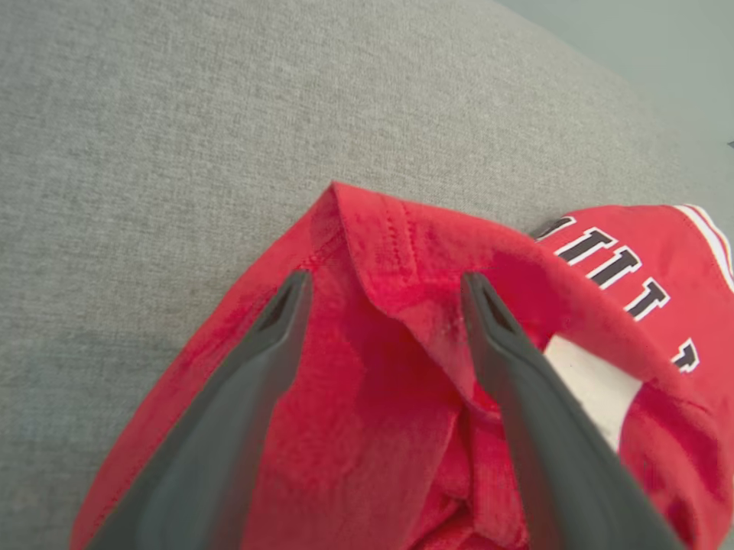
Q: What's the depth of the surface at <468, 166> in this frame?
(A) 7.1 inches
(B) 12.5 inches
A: A
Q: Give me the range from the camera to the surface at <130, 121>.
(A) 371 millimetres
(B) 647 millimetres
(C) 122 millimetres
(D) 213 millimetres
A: C
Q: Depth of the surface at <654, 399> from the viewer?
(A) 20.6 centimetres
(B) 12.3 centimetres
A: B
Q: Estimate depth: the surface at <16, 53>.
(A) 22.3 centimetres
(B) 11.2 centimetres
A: B
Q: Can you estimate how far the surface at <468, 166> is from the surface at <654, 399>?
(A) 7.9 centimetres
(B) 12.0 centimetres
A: B
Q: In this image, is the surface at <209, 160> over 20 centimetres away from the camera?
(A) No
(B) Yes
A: A
